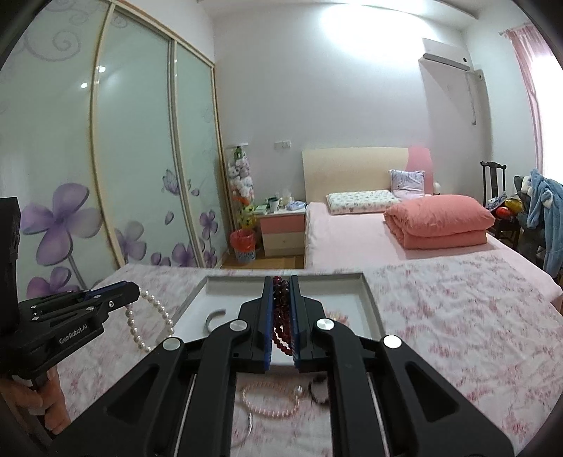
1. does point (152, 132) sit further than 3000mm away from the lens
No
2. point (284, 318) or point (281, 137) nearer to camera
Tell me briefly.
Point (284, 318) is nearer the lens.
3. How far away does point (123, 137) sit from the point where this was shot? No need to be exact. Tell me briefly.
Close to 927mm.
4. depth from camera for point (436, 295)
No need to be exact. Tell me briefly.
Around 323mm.
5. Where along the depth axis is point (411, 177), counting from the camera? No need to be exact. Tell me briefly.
1943mm, roughly.
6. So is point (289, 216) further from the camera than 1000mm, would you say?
Yes
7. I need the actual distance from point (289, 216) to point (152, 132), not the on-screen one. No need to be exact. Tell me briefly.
Straight line: 1411mm.
